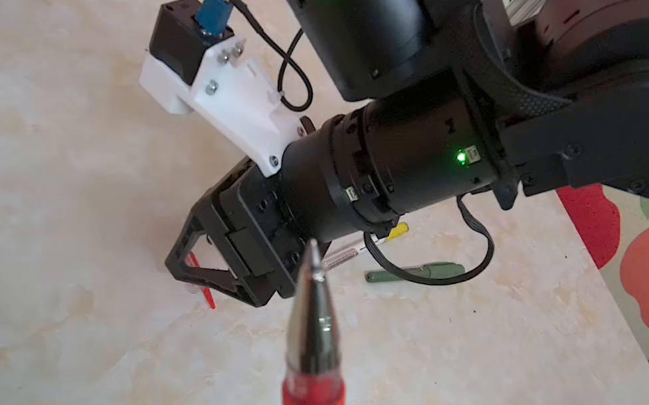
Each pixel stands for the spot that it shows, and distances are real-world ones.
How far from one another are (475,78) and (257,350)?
242 mm

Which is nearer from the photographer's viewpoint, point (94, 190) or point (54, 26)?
point (94, 190)

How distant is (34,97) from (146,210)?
117 mm

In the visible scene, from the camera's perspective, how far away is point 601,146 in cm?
16.6

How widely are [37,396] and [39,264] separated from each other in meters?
0.080

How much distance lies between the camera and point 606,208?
30.61 inches

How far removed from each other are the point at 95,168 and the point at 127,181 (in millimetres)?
24

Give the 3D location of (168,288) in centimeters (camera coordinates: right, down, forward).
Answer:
(-11.5, 6.0, 32.1)

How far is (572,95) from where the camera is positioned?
165 millimetres

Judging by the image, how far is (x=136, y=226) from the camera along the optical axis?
13.15 inches

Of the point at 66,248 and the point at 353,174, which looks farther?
the point at 66,248

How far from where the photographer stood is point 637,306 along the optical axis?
28.75 inches

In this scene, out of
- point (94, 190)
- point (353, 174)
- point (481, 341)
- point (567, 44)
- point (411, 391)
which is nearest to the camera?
point (567, 44)

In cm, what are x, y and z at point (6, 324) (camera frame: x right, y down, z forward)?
(-19.0, 6.9, 25.6)

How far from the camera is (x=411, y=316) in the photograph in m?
0.441

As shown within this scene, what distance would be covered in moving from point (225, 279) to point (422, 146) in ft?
0.457

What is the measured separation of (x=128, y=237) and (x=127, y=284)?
3.6 centimetres

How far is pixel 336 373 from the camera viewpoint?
68 mm

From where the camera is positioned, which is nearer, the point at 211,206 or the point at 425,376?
the point at 211,206

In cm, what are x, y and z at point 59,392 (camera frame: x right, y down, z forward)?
(-15.7, 10.6, 25.1)

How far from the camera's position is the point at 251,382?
1.042 feet

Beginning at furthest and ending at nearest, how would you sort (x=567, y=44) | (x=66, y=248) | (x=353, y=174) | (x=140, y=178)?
(x=140, y=178) → (x=66, y=248) → (x=353, y=174) → (x=567, y=44)

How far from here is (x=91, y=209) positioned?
0.323 meters
